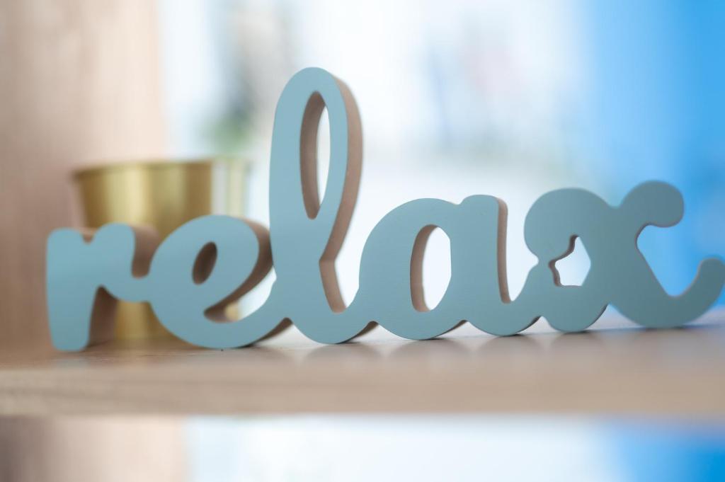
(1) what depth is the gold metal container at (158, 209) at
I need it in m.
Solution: 0.568 m
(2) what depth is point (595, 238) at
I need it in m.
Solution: 0.434 m
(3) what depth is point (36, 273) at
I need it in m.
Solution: 0.589 m
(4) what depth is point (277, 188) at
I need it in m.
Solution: 0.474 m
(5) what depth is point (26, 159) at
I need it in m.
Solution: 0.584 m
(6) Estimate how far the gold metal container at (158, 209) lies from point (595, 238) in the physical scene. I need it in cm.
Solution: 24.2 cm
